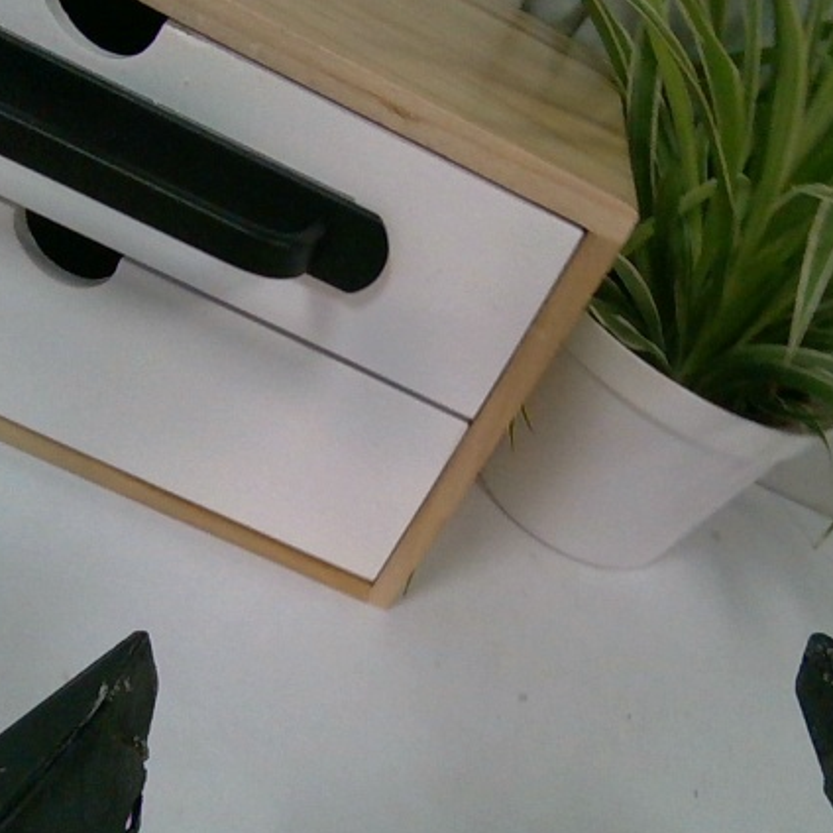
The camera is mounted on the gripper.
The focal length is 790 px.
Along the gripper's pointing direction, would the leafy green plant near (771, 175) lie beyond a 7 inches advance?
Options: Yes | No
Yes
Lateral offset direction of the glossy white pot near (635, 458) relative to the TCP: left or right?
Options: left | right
right
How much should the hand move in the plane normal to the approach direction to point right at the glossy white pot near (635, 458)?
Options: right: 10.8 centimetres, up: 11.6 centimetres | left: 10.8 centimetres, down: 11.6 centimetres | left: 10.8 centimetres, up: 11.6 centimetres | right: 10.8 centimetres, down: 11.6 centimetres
right: 10.8 centimetres, down: 11.6 centimetres
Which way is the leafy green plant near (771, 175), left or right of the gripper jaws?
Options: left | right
right
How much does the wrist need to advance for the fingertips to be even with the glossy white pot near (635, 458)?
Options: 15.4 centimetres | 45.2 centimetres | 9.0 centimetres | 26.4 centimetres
26.4 centimetres
